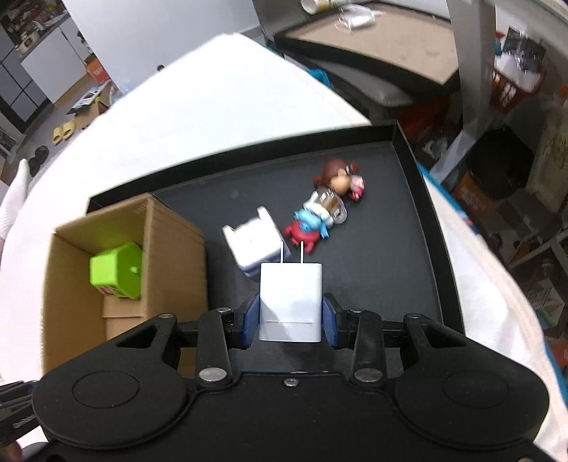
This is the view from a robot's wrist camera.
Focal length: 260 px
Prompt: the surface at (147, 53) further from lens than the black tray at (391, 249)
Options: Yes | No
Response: Yes

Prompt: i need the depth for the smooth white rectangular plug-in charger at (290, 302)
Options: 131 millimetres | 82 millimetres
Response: 131 millimetres

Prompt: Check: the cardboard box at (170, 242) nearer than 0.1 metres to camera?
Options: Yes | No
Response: No

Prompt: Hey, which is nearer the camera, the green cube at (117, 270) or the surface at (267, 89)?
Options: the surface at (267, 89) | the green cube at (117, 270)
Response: the green cube at (117, 270)

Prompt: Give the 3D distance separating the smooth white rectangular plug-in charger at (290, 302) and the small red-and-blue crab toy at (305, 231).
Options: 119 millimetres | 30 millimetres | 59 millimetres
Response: 119 millimetres

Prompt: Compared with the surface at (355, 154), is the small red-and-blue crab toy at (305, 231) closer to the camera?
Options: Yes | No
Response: Yes

